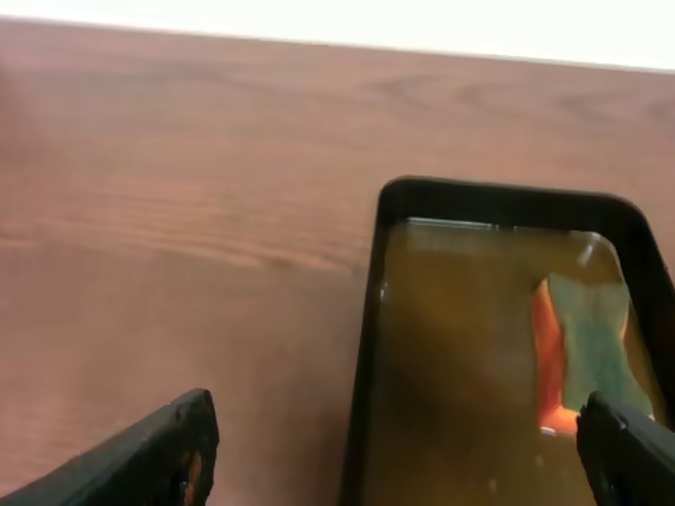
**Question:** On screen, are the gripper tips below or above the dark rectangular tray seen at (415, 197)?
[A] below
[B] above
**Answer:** [A]

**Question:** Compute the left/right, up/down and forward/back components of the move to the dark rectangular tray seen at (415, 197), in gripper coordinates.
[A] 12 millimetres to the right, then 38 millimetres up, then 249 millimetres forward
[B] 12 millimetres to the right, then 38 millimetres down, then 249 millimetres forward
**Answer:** [B]

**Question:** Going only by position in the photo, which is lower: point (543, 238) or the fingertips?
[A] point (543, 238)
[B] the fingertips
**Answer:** [B]

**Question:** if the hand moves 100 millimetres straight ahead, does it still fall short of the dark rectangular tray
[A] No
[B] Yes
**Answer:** [B]

